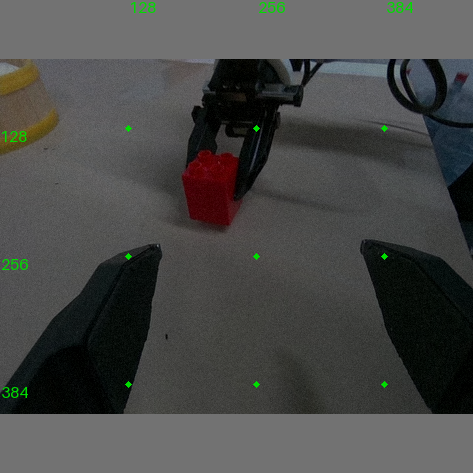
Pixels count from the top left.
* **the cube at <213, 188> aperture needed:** 3.4 cm
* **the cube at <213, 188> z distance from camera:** 18.9 cm
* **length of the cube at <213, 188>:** 5.1 cm
